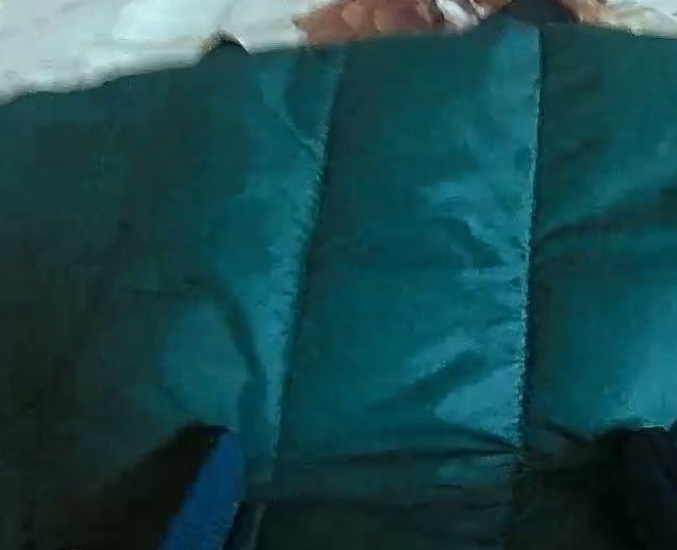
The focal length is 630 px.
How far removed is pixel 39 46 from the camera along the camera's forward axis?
18.34 inches

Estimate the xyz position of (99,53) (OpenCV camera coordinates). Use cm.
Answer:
(-16.3, -14.6, 38.5)

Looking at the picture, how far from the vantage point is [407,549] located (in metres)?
0.120

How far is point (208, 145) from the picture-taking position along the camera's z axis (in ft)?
0.564

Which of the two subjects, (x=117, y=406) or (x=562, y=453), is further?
(x=117, y=406)

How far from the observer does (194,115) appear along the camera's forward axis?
0.181 m

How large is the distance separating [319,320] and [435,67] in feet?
0.245

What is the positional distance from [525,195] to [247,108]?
0.273 ft

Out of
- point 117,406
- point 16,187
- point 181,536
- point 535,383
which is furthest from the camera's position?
point 16,187

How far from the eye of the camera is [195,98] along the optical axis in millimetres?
184

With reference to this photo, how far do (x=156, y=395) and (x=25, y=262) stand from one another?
71 mm

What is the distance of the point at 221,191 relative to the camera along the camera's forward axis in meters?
0.162

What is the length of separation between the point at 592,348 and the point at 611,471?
0.026m

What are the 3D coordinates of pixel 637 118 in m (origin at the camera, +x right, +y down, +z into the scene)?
(0.072, -0.039, 0.138)

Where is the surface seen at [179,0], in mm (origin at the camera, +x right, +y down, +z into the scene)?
(-116, -192, 408)

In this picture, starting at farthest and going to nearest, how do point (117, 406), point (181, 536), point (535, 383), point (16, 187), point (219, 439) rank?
point (16, 187), point (117, 406), point (535, 383), point (219, 439), point (181, 536)

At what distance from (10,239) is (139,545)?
0.143m

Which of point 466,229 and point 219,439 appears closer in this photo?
point 219,439

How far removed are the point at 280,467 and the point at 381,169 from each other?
0.074m

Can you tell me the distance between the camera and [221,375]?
0.465 ft

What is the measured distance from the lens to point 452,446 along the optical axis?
12.4 centimetres

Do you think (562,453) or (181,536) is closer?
(181,536)

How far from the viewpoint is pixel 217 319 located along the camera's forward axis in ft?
0.481
